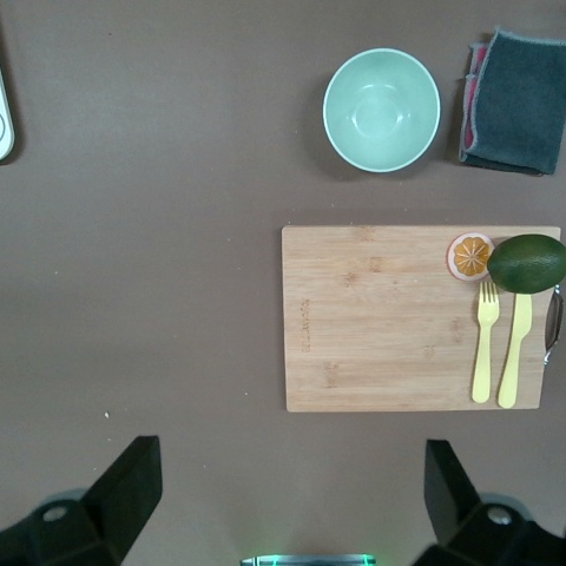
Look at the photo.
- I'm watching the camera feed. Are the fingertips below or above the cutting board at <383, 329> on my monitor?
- Below.
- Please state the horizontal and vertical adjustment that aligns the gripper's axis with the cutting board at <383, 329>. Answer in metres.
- 0.08 metres to the right, 0.04 metres down.
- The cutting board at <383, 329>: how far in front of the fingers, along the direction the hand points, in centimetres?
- 39 centimetres.
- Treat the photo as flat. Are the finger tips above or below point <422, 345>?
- Below.
